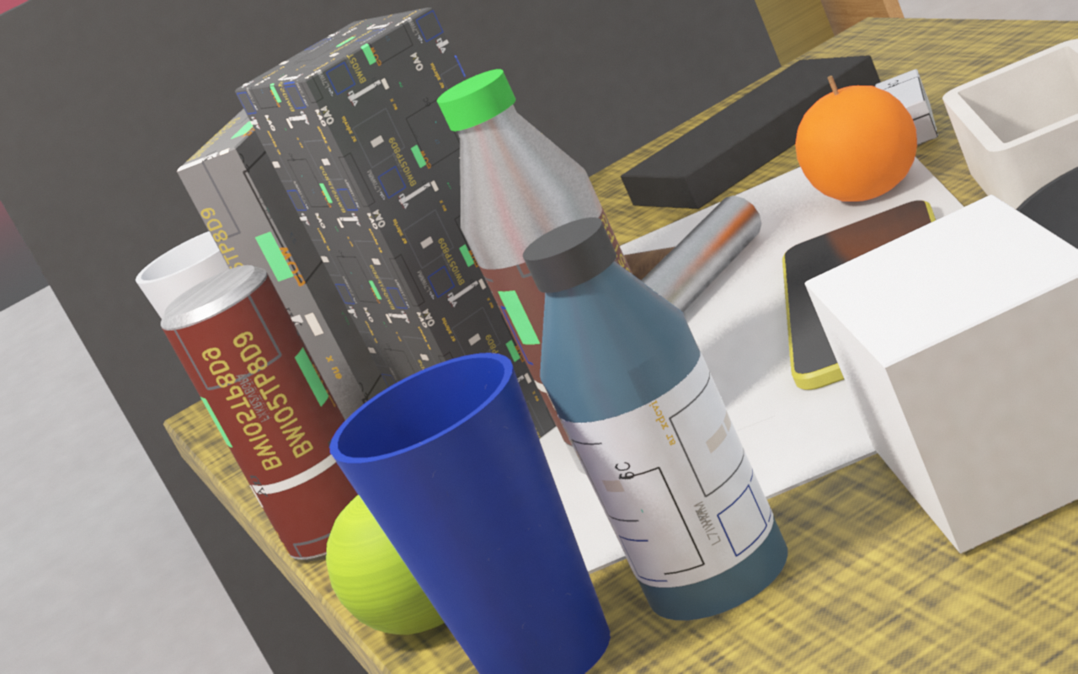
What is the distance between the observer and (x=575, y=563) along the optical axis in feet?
2.117

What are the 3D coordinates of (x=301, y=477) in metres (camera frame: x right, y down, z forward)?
(-0.108, 0.064, 0.819)

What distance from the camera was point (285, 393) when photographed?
2.655 ft

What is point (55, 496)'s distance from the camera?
3414 mm

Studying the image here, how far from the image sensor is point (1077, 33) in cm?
105.3

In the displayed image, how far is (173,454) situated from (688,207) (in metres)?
0.471

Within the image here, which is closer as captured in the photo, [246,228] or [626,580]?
[626,580]

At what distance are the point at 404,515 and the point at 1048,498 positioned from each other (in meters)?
0.217

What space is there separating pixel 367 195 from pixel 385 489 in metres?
0.217

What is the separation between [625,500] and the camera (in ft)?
2.084

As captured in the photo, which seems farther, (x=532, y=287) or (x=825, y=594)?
(x=532, y=287)

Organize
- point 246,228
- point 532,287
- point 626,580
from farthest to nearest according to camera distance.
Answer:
point 246,228, point 532,287, point 626,580

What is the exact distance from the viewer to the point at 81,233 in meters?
1.276

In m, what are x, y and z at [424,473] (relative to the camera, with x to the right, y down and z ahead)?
(-0.038, 0.046, 0.605)

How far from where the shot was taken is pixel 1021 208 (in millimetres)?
790

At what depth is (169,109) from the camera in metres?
1.284

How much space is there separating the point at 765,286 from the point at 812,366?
0.134m
